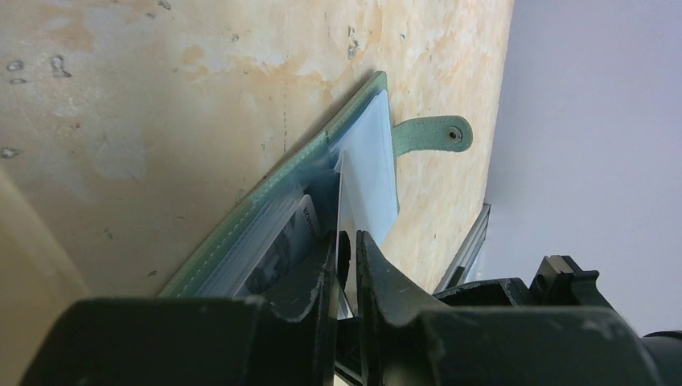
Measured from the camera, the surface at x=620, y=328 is 3 centimetres away.
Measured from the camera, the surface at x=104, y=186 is 8 centimetres away.
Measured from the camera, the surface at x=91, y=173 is 8 centimetres away.
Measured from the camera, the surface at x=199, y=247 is 11 centimetres away.
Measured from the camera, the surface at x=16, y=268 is 7 centimetres away.
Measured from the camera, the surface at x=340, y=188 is 16 centimetres away.
